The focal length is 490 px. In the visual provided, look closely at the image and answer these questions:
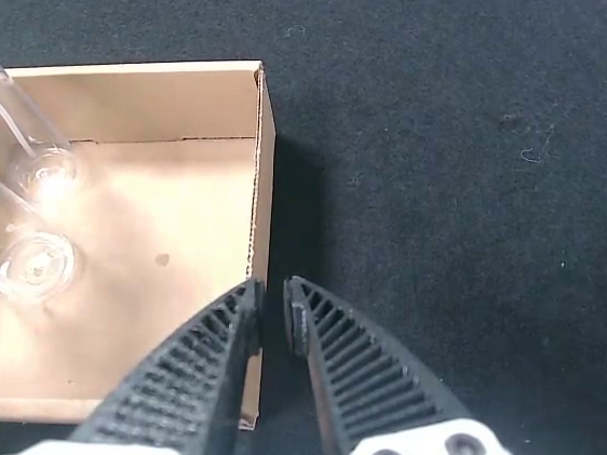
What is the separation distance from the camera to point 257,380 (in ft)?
0.666

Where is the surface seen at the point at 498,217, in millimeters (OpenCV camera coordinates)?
(91, -5, 228)

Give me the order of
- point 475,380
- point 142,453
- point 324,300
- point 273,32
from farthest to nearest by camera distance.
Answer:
point 273,32
point 475,380
point 324,300
point 142,453

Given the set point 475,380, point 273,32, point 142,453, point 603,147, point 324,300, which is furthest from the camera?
point 273,32

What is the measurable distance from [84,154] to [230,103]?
0.092 metres

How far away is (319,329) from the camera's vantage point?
0.375 ft

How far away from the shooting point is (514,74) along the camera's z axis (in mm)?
262

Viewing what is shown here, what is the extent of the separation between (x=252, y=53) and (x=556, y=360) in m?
0.225

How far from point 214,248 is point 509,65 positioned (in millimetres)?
185

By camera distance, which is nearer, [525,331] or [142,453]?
[142,453]

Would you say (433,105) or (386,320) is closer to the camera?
(386,320)

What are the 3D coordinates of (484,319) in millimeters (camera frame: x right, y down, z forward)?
(77, 39, 209)

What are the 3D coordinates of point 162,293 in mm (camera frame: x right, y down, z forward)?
(-65, 31, 229)

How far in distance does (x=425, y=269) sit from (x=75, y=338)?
0.162 m

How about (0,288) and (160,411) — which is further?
(0,288)

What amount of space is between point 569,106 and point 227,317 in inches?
8.58

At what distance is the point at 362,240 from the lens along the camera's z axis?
0.759 ft

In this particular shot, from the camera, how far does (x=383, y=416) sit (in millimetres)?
88

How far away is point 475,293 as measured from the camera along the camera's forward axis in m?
0.214

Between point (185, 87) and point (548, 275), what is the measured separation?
183mm

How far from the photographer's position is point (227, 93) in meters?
0.229

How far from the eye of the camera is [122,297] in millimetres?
230

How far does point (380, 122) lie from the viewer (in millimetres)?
258
